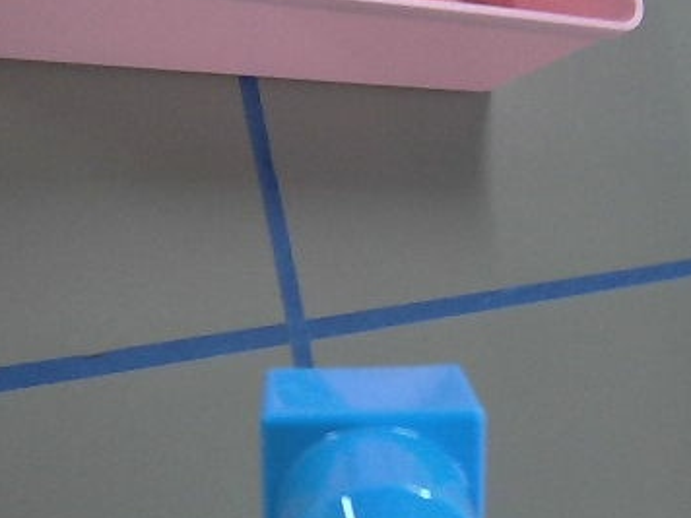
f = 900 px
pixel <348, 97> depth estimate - 460 millimetres.
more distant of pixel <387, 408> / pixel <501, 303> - Pixel <501, 303>.
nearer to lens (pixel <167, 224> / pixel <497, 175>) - Pixel <167, 224>.
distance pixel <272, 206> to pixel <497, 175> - 135 millimetres.
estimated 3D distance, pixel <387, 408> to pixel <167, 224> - 276 millimetres.
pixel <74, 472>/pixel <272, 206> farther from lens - Pixel <272, 206>.
